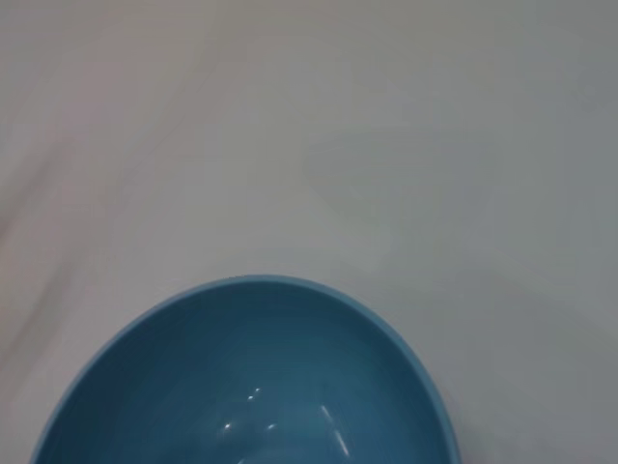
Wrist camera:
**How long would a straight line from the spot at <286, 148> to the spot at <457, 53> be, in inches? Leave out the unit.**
4.7

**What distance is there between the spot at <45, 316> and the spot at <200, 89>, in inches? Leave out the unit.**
6.9

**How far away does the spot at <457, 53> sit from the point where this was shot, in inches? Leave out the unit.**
14.2

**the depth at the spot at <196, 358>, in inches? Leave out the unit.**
9.5

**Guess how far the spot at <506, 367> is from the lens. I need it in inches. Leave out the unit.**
10.0

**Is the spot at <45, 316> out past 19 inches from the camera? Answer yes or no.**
no

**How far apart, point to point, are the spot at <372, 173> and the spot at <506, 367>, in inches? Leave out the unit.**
5.0

